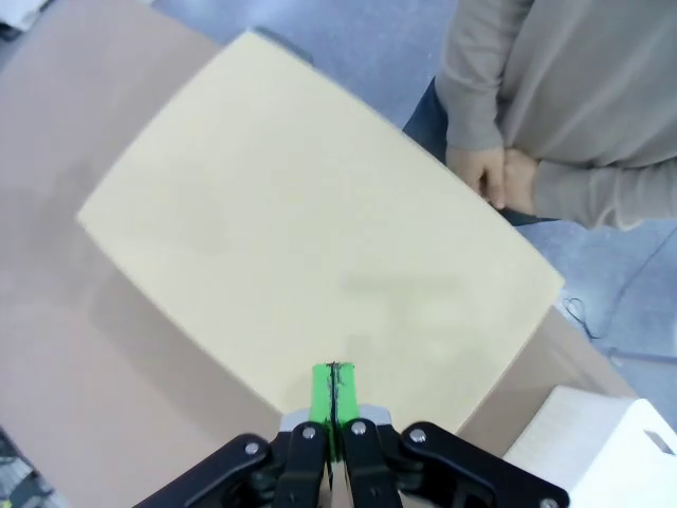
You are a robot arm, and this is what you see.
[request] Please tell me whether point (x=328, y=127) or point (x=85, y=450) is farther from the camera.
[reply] point (x=85, y=450)
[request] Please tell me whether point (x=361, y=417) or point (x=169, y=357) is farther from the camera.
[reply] point (x=169, y=357)
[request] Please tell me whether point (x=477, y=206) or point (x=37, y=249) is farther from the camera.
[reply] point (x=37, y=249)
